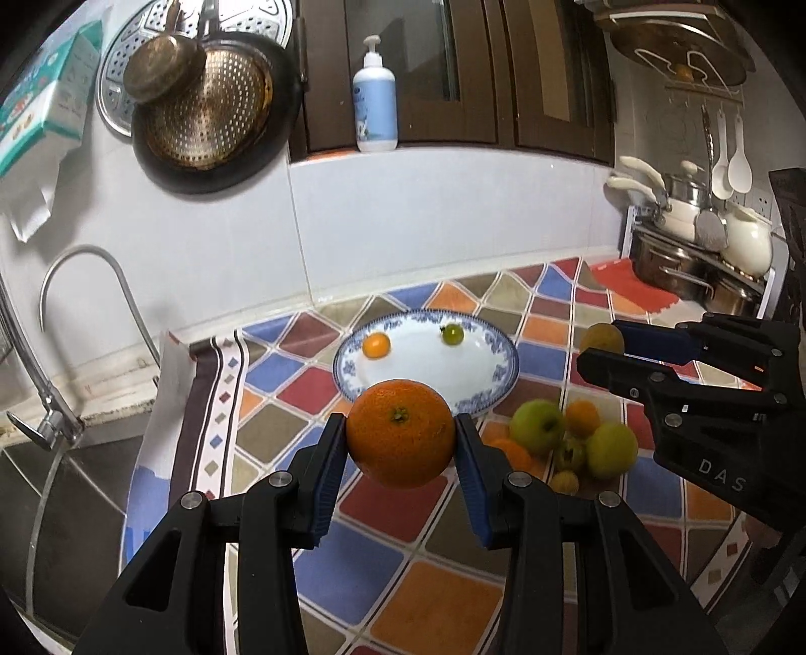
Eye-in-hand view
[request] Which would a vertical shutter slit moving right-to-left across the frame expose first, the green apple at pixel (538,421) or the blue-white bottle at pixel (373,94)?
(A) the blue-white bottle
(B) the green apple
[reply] B
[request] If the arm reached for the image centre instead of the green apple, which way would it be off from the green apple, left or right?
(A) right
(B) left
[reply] B
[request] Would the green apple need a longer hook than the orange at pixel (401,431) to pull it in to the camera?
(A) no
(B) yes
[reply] B
